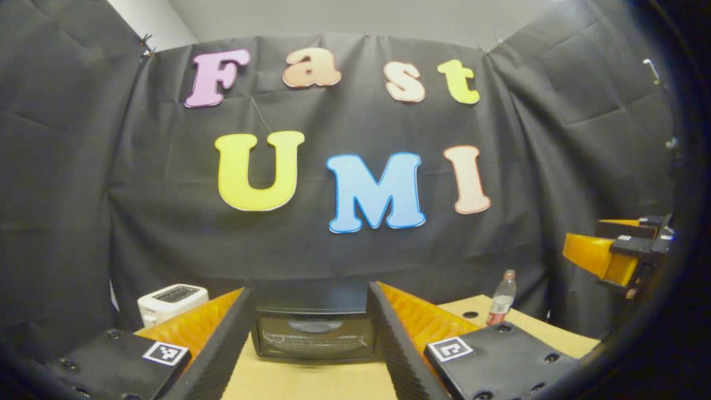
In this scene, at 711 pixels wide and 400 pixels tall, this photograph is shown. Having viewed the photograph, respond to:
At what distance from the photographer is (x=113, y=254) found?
691mm

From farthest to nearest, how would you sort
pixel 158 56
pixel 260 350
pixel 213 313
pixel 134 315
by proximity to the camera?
pixel 158 56 → pixel 134 315 → pixel 260 350 → pixel 213 313

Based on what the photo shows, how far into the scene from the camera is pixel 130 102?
786 millimetres

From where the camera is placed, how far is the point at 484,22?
1.766 metres

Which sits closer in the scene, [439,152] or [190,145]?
[190,145]

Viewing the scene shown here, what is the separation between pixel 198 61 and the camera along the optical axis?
0.919 m

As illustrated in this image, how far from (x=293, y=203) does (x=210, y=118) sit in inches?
22.16

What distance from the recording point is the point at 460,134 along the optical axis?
1.073m

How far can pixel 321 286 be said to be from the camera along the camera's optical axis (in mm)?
772

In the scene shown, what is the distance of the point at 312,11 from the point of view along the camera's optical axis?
6.098ft

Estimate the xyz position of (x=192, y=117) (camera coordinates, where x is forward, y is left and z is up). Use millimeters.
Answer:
(886, 707, 409)

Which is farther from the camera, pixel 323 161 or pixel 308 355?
pixel 323 161

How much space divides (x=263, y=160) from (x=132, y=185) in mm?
612

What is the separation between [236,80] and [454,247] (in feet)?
4.173

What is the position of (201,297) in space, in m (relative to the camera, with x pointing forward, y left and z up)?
(0.608, 0.439, -0.356)

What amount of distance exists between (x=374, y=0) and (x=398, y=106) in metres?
1.789

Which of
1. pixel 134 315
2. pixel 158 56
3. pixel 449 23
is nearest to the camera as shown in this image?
pixel 134 315

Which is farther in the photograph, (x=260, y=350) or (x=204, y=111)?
(x=204, y=111)

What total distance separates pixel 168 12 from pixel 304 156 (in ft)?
8.000

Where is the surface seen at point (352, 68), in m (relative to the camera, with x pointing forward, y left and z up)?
(1.056, -0.013, 0.706)

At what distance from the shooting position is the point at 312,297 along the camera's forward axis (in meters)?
0.678

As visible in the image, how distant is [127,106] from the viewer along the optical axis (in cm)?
77.7

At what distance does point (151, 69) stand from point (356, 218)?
4.562 feet
